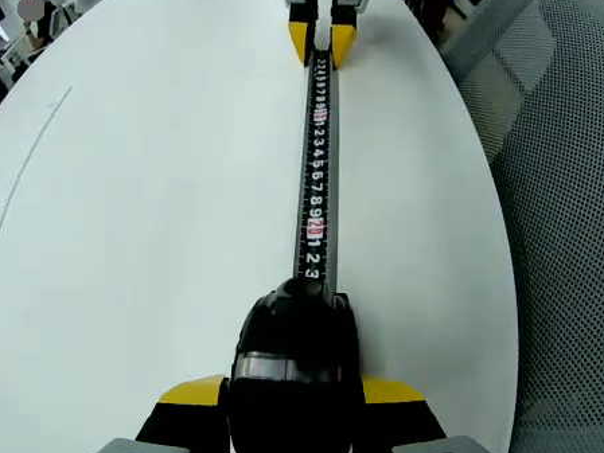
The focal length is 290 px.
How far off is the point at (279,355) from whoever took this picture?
8.4 cm
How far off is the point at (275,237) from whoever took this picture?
19.4 cm
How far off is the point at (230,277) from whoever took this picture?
18.5 cm
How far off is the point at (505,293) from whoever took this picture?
16.0 cm
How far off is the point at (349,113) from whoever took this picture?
23.6 cm
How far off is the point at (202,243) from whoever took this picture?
19.8 cm
